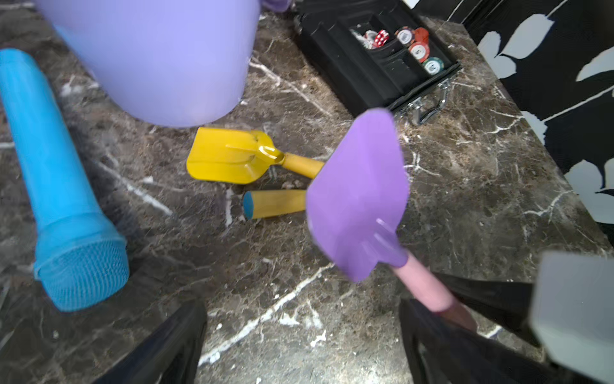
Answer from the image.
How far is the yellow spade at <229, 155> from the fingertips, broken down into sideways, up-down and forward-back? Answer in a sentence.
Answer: Go 7.6 centimeters to the left, 1.2 centimeters up and 15.5 centimeters forward.
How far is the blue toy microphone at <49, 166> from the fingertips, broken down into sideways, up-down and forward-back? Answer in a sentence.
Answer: Go 19.5 centimeters to the left, 2.6 centimeters up and 9.3 centimeters forward.
